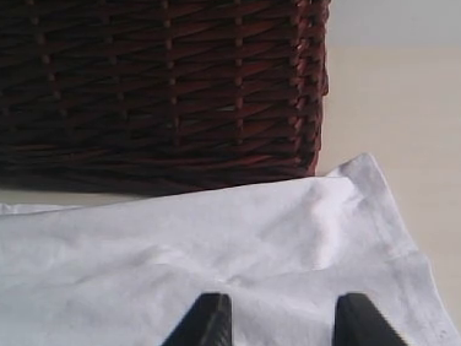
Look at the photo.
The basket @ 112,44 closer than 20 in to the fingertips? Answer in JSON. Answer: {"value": true}
